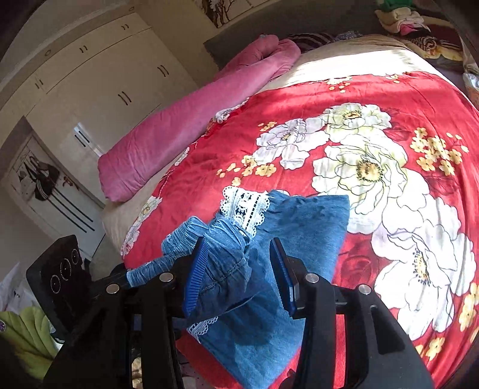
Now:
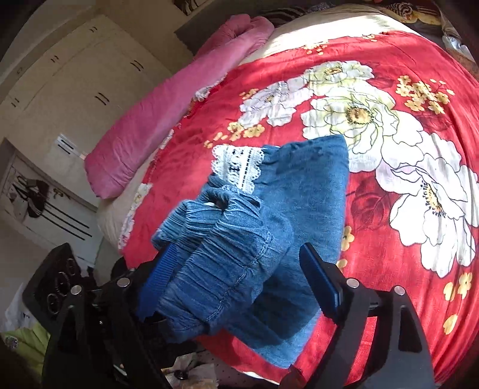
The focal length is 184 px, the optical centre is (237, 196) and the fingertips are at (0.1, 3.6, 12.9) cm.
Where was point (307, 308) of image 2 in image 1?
[281, 349]
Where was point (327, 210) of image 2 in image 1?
[317, 270]
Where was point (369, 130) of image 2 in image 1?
[376, 190]
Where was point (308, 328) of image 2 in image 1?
[280, 365]
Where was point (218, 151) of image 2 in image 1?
[228, 192]
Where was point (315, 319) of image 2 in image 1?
[288, 359]
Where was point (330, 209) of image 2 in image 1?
[320, 269]
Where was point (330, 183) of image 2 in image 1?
[324, 245]
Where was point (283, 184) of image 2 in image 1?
[283, 236]
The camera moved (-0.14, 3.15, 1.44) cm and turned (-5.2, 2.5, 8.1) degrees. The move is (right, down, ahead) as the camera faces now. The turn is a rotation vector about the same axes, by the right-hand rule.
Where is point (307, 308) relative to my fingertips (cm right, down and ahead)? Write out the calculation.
In image 1: (281, 349)
Lens distortion: too large to triangulate
Depth by eye ≈ 11.6 cm
Right of the camera ≈ 5.3 cm
Down from the camera ≈ 8.7 cm
Offset = (right, down, depth) − fingertips = (5.3, 8.7, 11.6) − (0.1, 3.6, 12.9) = (5.2, 5.1, -1.3) cm
Is that point where the fingertips would close? no
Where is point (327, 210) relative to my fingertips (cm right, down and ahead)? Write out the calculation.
In image 1: (317, 270)
Lens distortion: too large to triangulate
Depth by eye ≈ 14.3 cm
Right of the camera ≈ 7.6 cm
Down from the camera ≈ 1.2 cm
Offset = (right, down, depth) − fingertips = (7.6, 1.2, 14.3) − (0.1, 3.6, 12.9) = (7.5, -2.4, 1.4) cm
Is that point where the fingertips would close? no
